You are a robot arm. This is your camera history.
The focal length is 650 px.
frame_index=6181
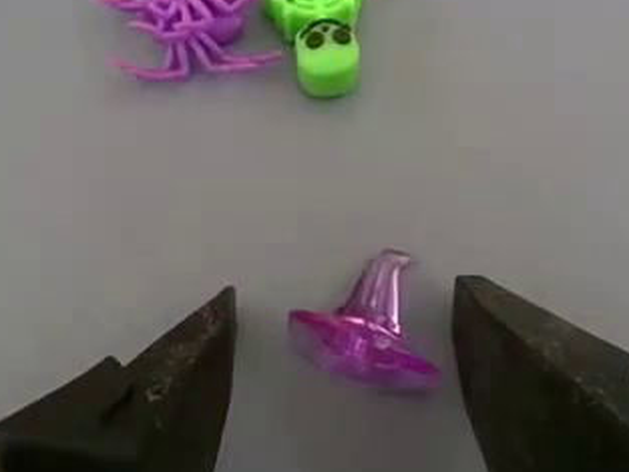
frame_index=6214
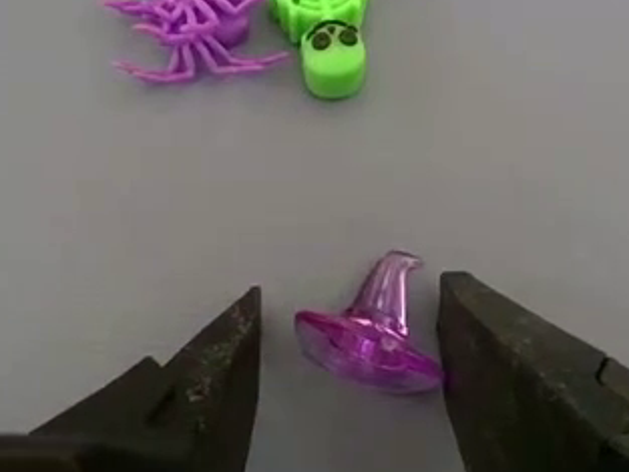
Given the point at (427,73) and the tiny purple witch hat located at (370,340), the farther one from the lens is the point at (427,73).
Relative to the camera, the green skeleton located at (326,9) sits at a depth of 115 mm.
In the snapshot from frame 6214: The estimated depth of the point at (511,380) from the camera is 79 mm.
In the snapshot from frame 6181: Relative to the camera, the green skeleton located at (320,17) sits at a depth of 115 mm.
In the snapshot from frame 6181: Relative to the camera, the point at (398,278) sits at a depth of 112 mm.
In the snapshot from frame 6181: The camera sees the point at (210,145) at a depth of 117 mm.
